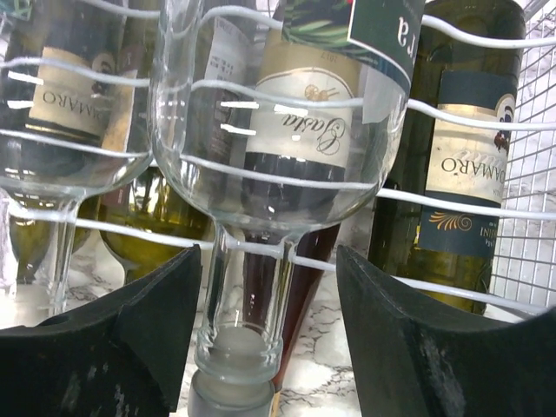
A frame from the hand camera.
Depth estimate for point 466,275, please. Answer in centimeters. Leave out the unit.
19
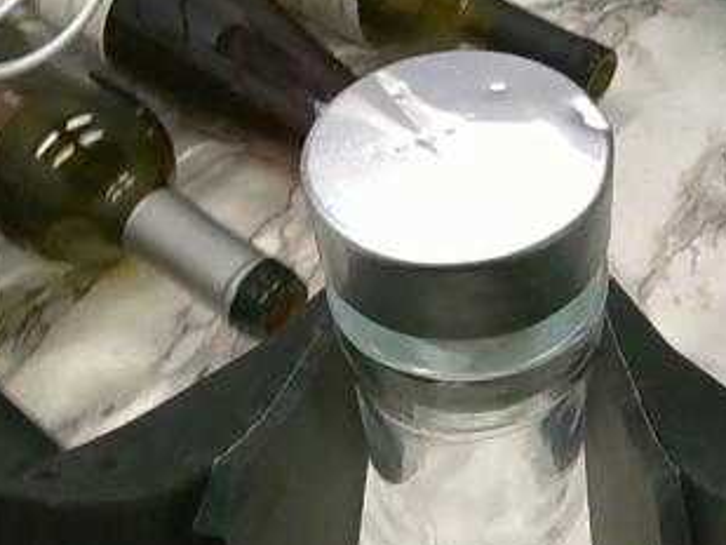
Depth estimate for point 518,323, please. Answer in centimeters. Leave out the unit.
10
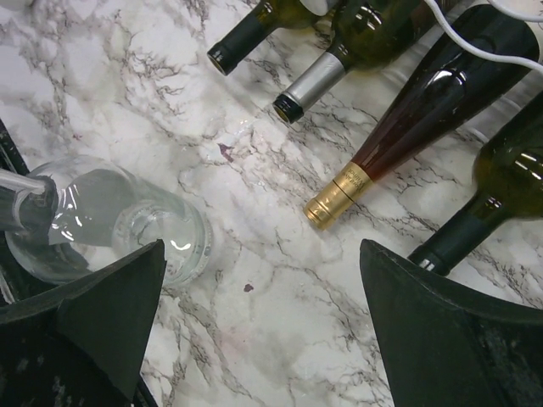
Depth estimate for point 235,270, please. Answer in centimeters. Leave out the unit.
33
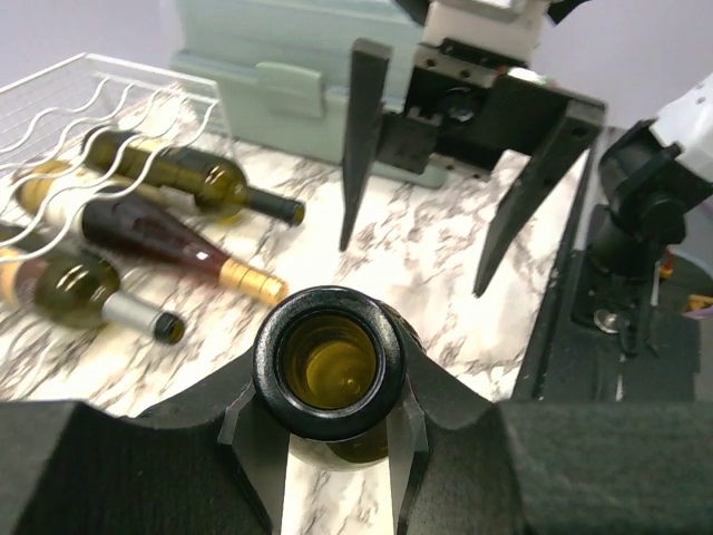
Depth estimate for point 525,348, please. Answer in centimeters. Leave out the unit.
41
